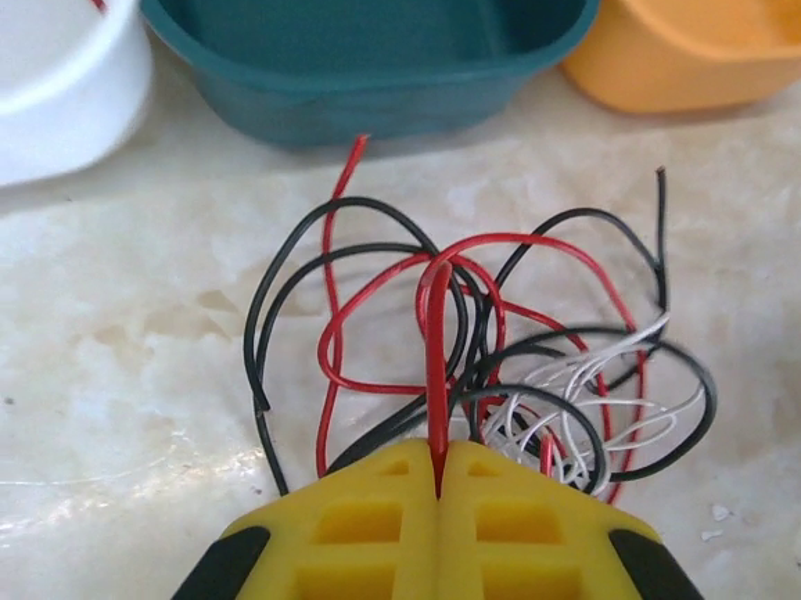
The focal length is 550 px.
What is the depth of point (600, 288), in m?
0.244
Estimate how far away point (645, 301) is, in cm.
24.8
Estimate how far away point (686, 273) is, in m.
0.257
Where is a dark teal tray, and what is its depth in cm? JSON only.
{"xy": [319, 39], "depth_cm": 24.1}
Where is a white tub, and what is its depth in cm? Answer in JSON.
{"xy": [75, 63], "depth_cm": 14.6}
